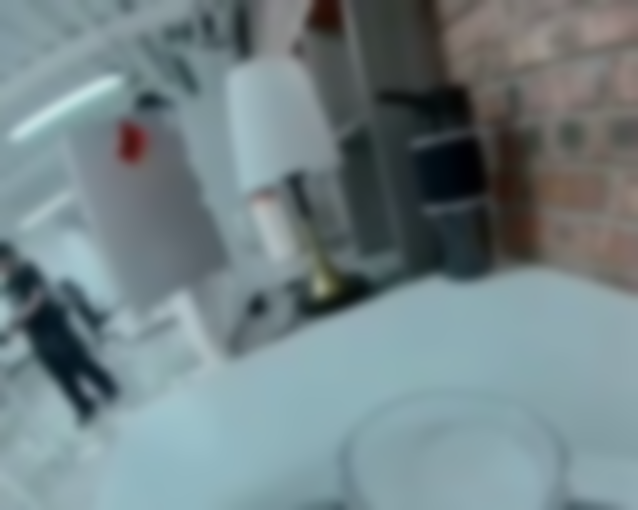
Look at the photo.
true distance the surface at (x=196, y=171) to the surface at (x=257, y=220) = 0.714 m
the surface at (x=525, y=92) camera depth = 0.328 m
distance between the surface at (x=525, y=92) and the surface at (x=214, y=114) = 1.542 m
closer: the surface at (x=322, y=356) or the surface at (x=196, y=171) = The surface at (x=322, y=356)
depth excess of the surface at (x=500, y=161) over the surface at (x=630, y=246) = 0.188 m
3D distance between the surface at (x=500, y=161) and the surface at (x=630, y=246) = 0.230 m
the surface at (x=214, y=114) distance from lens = 1.597 m
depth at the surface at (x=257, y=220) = 1.097 m
